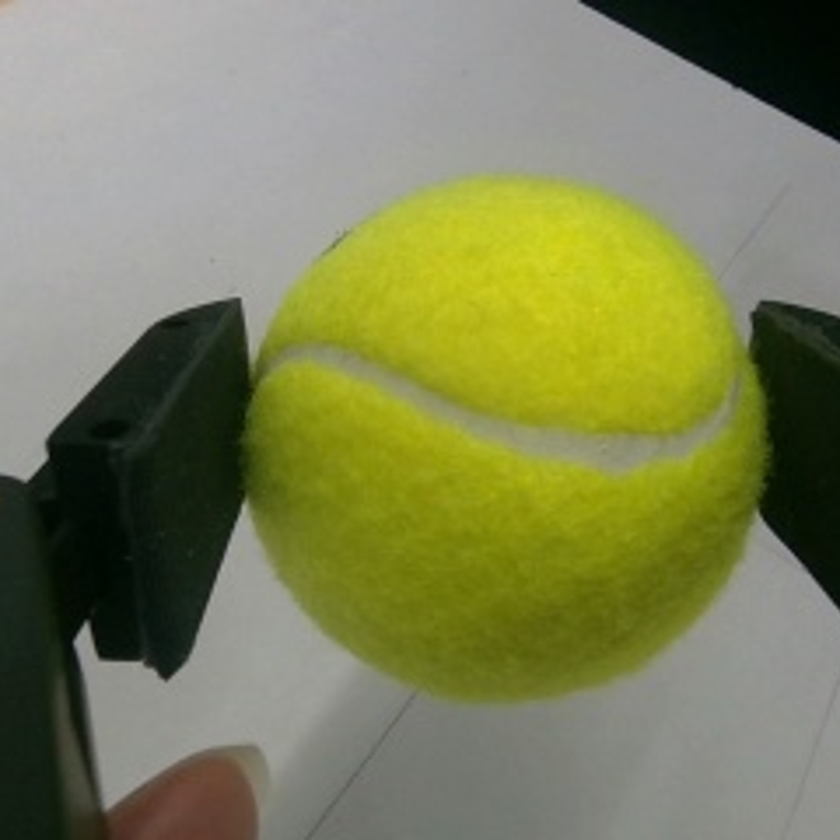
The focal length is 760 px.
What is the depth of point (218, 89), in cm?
30.8
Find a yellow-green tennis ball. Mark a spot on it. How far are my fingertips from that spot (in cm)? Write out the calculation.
Where the fingertips would meet: pixel (481, 387), depth ≈ 10.8 cm
Yellow-green tennis ball: pixel (505, 442), depth ≈ 6.5 cm
Forward = object depth - fingertip depth = 6.5 - 10.8 = -4.3 cm
Right of the fingertips ≈ 0.0 cm
Down from the fingertips ≈ 0.7 cm
Distance = √(forward² + right² + down²) = √((-4.3)² + 0.0² + 0.7²) = 4.4 cm
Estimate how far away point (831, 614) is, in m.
0.22
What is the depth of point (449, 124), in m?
0.33
